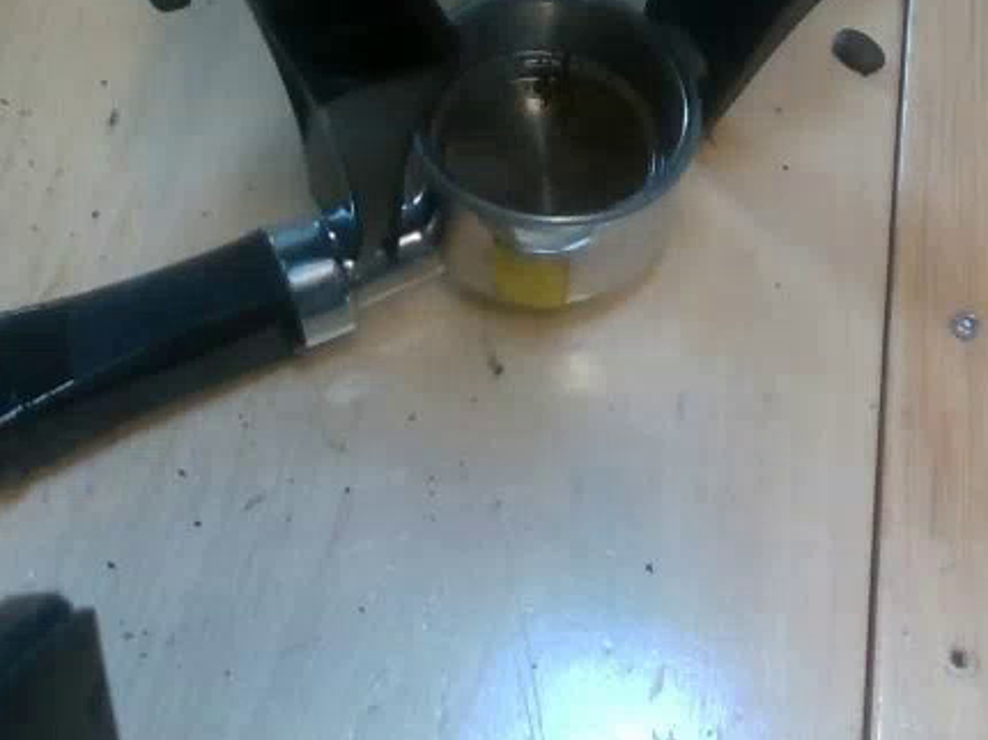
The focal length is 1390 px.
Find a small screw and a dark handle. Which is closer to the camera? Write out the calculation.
Small screw: pixel (963, 325), depth: about 29.9 cm
Dark handle: pixel (19, 387), depth: about 25.9 cm
Compare the depths: 25.9 < 29.9
Closer to the camera: dark handle
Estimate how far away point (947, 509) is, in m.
0.28
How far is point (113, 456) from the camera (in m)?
0.28
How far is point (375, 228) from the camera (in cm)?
26.9
